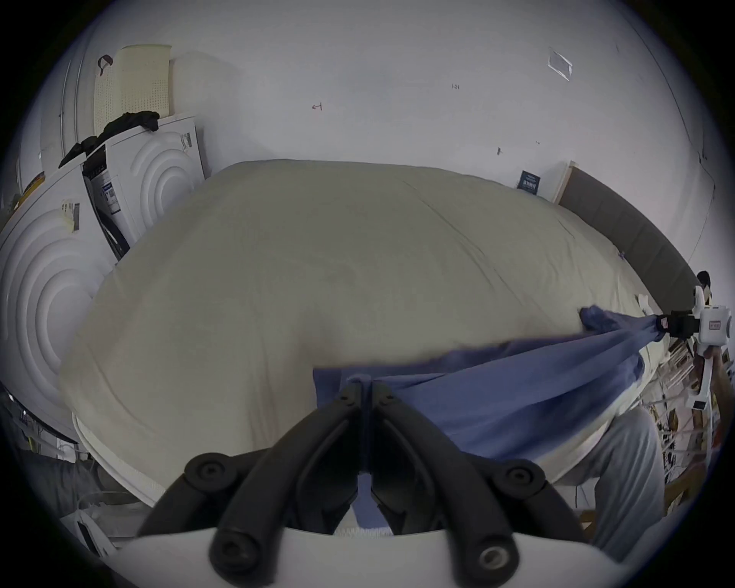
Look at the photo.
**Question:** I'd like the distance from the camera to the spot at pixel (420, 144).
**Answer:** Maybe 89.9 centimeters.

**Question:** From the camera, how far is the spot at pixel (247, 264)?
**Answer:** Estimated at 31.9 centimeters.

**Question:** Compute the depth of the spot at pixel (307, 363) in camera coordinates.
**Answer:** 21.9 centimeters.

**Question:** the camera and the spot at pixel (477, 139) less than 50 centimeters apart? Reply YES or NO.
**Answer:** NO

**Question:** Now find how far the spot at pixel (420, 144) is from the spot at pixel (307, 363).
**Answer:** roughly 112.1 centimeters

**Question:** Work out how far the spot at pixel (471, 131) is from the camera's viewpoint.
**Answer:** About 83.6 centimeters.

